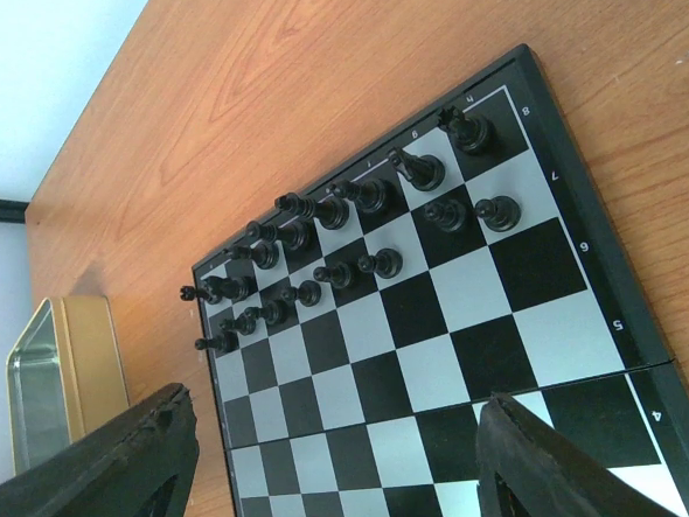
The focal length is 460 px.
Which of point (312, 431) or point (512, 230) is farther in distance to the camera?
point (312, 431)

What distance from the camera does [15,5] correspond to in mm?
475

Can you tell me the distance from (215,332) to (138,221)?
196 mm

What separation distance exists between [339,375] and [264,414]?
0.074 meters

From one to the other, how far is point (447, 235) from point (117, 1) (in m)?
0.510

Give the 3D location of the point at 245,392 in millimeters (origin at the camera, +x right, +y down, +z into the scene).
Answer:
(-67, 92, 311)

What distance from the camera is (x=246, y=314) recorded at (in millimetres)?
278

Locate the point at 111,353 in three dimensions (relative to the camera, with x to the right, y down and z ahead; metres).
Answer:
(-0.246, 0.100, 0.474)

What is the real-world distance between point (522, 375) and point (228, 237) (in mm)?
246

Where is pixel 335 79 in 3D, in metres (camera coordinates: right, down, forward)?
(-0.006, -0.116, 0.294)

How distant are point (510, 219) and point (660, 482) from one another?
0.355 ft

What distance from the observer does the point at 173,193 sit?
0.421 meters

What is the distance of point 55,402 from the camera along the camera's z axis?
1.873 feet

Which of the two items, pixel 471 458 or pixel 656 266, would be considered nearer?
pixel 656 266

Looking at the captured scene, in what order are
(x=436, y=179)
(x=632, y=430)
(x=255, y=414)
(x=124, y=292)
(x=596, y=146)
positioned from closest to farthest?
1. (x=632, y=430)
2. (x=596, y=146)
3. (x=436, y=179)
4. (x=255, y=414)
5. (x=124, y=292)

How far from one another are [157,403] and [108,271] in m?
0.489

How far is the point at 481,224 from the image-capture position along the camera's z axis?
0.681 feet

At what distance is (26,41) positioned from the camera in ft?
1.689

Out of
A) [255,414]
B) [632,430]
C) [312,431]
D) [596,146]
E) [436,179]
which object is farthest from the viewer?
[255,414]

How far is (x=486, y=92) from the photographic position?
20.9cm

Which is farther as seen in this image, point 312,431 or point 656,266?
point 312,431

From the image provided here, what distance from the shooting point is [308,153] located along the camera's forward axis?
0.306 metres

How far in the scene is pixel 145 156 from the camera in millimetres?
463
